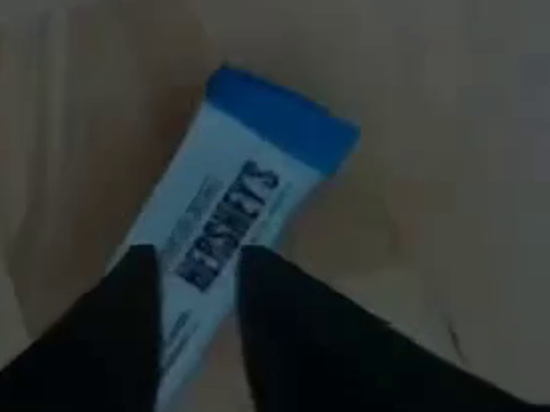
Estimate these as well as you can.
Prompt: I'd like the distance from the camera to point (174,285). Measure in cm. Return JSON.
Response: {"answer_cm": 13.4}

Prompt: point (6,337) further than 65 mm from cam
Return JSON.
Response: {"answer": true}

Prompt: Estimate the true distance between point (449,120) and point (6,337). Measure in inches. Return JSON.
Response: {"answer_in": 4.5}

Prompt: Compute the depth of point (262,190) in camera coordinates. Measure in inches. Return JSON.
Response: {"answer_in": 5.2}

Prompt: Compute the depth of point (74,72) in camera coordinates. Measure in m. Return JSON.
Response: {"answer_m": 0.144}

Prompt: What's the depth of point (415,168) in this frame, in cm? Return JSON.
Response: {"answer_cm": 15.3}

